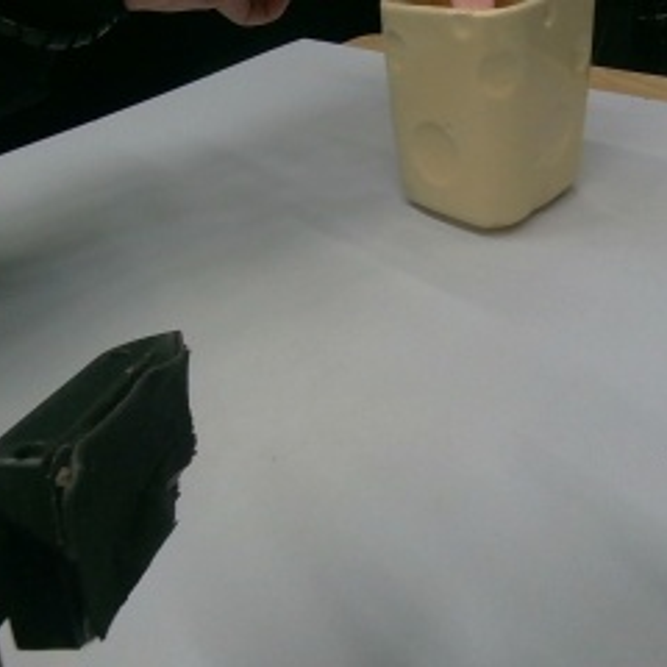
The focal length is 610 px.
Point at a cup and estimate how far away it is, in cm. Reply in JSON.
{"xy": [487, 65], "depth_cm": 25.8}
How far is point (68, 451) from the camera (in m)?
0.06
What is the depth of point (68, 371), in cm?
28.1
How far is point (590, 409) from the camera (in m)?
0.22
